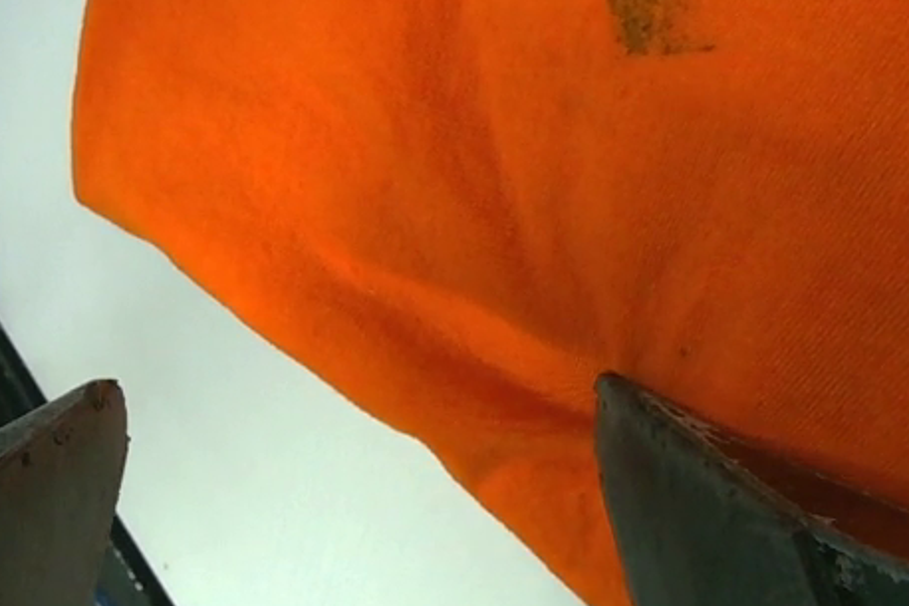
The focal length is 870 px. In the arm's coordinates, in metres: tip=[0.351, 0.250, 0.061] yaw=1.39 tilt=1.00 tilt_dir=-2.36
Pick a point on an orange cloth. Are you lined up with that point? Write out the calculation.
Orange cloth: at (640, 68)
Where the gripper would land if it went straight down: (487, 354)
Offset right in the picture ≈ 0.026 m
Offset up in the picture ≈ 0.057 m
Picture right, in the arm's axes = (cos(yaw), sin(yaw)) = (cos(1.39), sin(1.39)) = (0.180, 0.984)
Picture up, in the arm's axes = (-sin(yaw), cos(yaw)) = (-0.984, 0.180)
Move = offset right × picture right + offset up × picture up = 0.026 × (0.180, 0.984) + 0.057 × (-0.984, 0.180) = (-0.051, 0.036) m
Target = tip + move = (0.351, 0.250) + (-0.051, 0.036) = (0.300, 0.286) m
Length of the move = √((-0.051)² + 0.036²) = 0.062 m
Lined up (within 0.02 m)? 0.062 ≥ 0.02, so no
